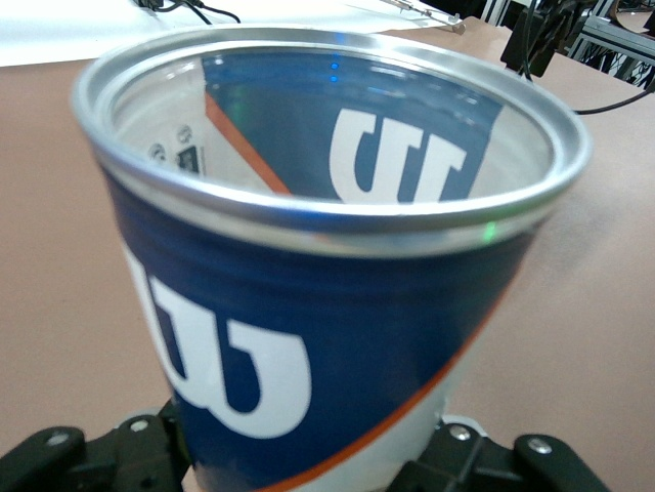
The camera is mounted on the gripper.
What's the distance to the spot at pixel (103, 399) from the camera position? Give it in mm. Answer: 220 millimeters
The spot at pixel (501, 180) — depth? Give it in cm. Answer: 10.6 centimeters
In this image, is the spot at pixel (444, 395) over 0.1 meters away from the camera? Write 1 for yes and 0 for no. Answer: 1
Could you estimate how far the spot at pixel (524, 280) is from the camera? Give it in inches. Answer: 13.5 inches
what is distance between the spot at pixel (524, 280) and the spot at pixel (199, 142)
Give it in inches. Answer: 12.3 inches
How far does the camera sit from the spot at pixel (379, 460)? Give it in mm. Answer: 83 millimeters
